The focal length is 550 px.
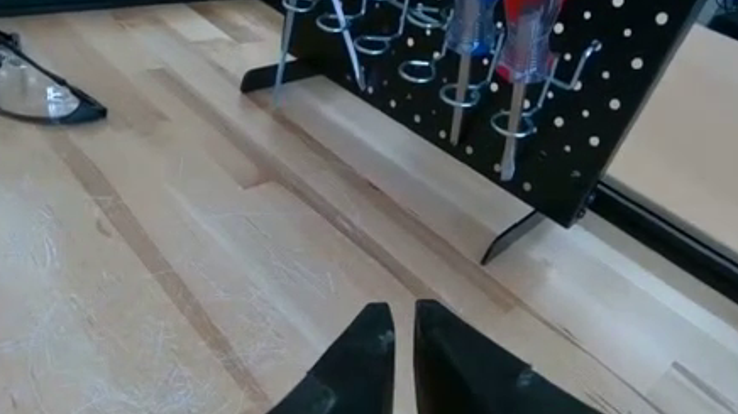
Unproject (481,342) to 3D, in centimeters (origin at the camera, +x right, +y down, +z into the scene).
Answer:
(1.7, 2.1, 8.5)

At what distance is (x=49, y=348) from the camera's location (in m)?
0.249

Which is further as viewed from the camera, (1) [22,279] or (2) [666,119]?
(2) [666,119]

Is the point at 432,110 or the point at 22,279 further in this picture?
the point at 432,110

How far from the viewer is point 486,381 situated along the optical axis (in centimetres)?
7.2

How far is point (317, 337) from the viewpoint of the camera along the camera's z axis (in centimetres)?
28.9

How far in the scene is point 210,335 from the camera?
27.5cm

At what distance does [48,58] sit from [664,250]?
20.60 inches

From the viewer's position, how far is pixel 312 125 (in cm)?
46.5

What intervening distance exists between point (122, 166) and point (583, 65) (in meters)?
0.299

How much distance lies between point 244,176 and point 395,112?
0.141 metres

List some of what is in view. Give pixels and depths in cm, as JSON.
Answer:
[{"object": "table", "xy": [14, 306], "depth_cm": 26.3}]

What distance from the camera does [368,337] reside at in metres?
0.086

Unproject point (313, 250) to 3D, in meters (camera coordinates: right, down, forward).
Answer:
(-0.034, 0.028, 0.342)

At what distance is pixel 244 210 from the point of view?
0.359 metres

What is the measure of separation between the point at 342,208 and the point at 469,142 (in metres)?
0.106

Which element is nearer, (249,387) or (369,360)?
(369,360)

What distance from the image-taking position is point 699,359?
33.8cm
